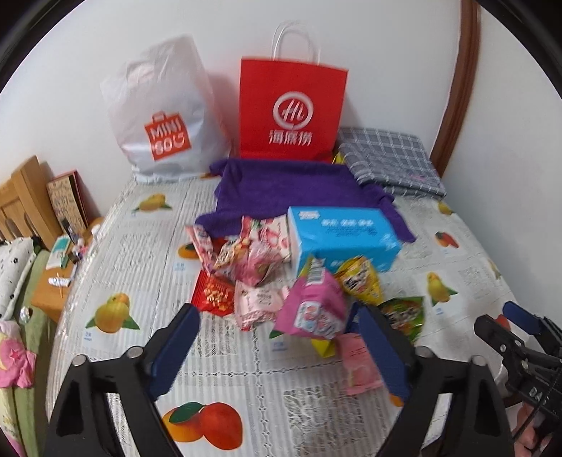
Q1. The blue box at [342, 238] and the pink packet at [312, 308]: which is further from the camera?
A1. blue box

Q2. The purple cloth at [283, 187] and the green packet at [405, 313]: which is further from the camera?
A2. purple cloth

Q3. The white Miniso plastic bag at [165, 115] and the fruit-print tablecloth at [139, 248]: which is further from the camera?
A3. white Miniso plastic bag

Q4. The point at [187, 94] and the red paper bag at [292, 108]: which is further from the camera?
A4. red paper bag at [292, 108]

Q5. The folded plaid cloth at [391, 158] and the yellow packet at [358, 281]: which is further from the camera?
A5. folded plaid cloth

Q6. The red packet at [215, 295] and the point at [301, 401]: which is further from the camera?
A6. red packet at [215, 295]

